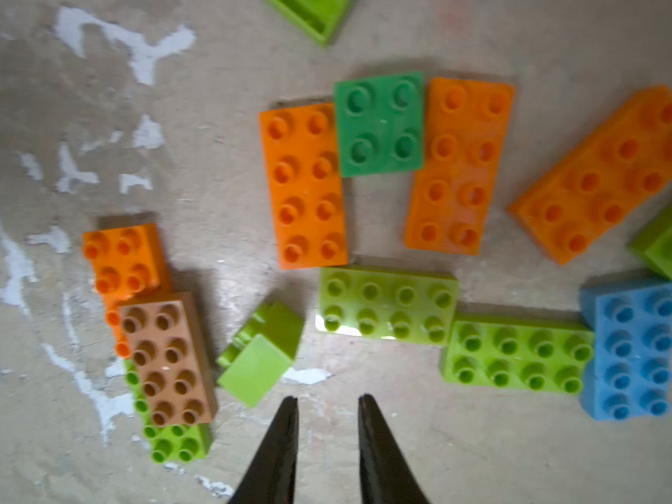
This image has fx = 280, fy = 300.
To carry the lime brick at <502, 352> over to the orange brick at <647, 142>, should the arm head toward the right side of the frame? Yes
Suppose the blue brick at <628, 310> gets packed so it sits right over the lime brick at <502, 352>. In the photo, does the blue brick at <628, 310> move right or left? Left
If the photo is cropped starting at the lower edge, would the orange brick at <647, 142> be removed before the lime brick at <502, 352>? No
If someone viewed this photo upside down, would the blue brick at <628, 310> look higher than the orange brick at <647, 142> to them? Yes
